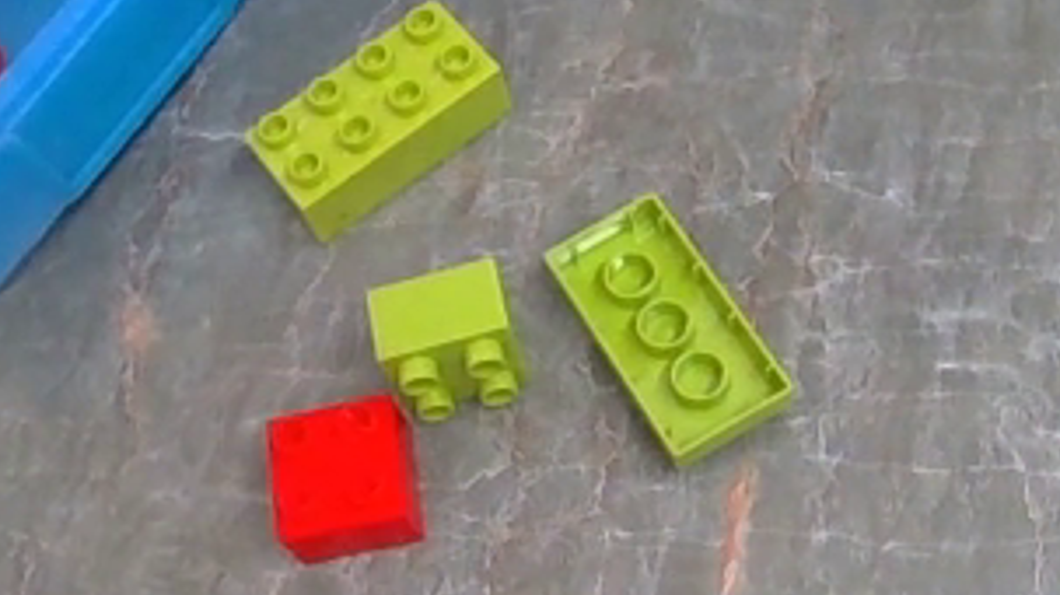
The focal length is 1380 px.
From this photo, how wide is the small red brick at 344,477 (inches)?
Maybe 1.4 in.
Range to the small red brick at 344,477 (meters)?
About 0.320 m.
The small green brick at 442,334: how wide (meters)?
Just about 0.031 m.
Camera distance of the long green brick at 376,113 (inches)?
Its depth is about 14.1 in.
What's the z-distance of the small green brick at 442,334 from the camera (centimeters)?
Estimated at 31.6 cm.
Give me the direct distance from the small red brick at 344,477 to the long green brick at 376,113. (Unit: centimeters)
~10.2 cm
